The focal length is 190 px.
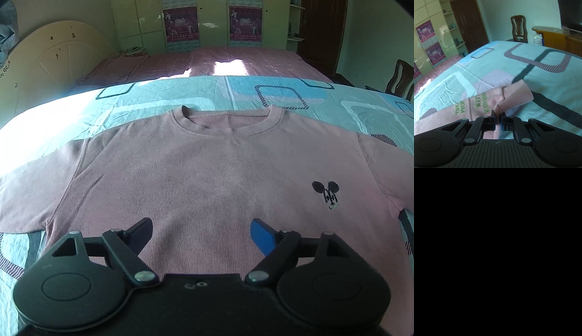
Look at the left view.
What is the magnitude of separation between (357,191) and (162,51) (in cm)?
250.3

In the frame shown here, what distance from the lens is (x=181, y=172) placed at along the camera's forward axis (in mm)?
254

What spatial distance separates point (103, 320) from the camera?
0.036m

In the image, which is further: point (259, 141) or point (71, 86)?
point (71, 86)

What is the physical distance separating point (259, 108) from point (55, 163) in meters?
0.413

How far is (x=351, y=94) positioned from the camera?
0.403m

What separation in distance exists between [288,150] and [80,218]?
31.0cm

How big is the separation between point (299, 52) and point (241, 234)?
3174 mm

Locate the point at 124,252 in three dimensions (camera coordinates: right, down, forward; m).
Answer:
(-0.034, 0.034, 0.075)

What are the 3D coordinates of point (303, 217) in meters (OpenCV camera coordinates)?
(0.119, 0.049, 0.200)

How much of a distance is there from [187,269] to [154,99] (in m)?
0.351

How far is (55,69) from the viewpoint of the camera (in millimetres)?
913

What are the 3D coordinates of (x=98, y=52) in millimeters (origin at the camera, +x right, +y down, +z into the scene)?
(-1045, -1233, 1425)

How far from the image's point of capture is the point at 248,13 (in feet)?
5.279

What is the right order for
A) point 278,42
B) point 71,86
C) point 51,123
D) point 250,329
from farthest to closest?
point 278,42
point 71,86
point 51,123
point 250,329

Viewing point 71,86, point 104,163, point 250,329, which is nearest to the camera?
point 250,329

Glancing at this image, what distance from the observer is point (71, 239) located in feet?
0.257

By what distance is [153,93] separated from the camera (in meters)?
0.415

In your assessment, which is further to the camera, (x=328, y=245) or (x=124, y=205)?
(x=124, y=205)

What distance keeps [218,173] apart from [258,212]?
0.240ft

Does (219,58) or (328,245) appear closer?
(328,245)

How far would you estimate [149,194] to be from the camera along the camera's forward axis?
23.5 cm

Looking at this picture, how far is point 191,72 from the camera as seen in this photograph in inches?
41.24
